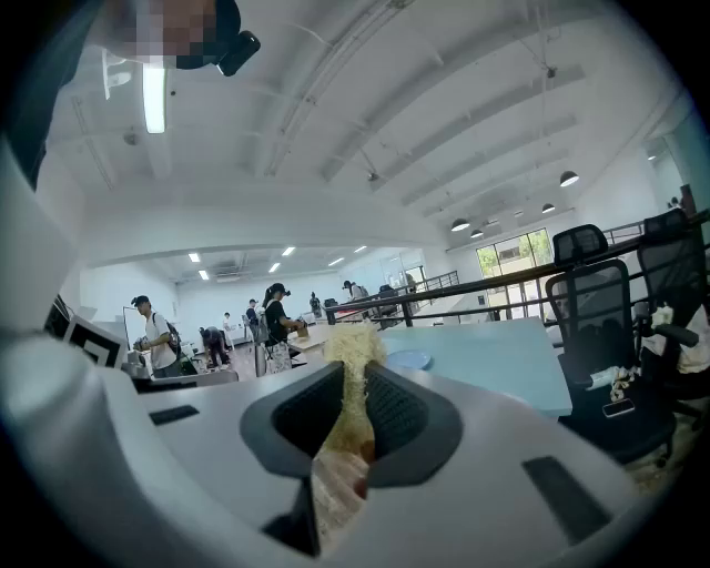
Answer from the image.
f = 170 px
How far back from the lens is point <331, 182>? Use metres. approx. 3.33m
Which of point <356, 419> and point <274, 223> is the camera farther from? point <274, 223>
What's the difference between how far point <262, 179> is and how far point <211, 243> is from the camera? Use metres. approx. 0.61m
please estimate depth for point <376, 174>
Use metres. approx. 2.44m
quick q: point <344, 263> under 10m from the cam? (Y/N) Y
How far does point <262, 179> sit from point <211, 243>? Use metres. approx. 1.39m
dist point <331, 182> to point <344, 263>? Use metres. approx. 3.15m
